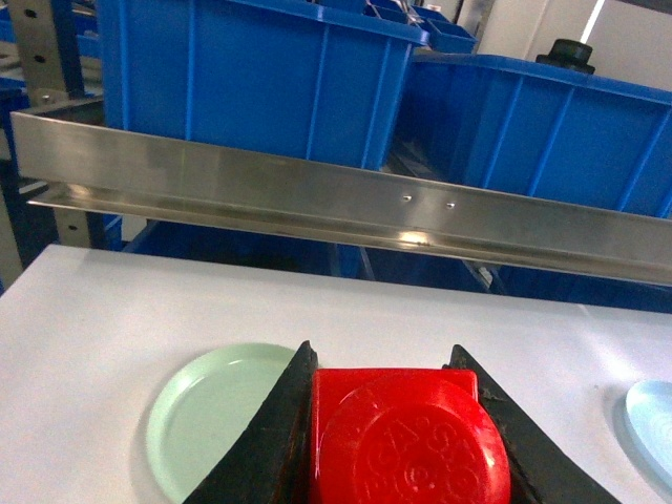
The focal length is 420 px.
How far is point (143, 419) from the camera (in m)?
0.373
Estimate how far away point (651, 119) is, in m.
0.502
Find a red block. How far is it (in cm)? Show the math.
Pixel: (404, 435)
Edge pixels: (312, 436), (500, 436)
Apparent size = 500 - 312 = 188 px
True size: about 3.1 cm
Depth = focal length * true size / apparent size = 420 * 3.1 / 188 = 6.9 cm
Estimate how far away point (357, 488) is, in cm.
6.1
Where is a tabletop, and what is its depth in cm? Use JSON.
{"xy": [106, 348], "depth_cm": 43.2}
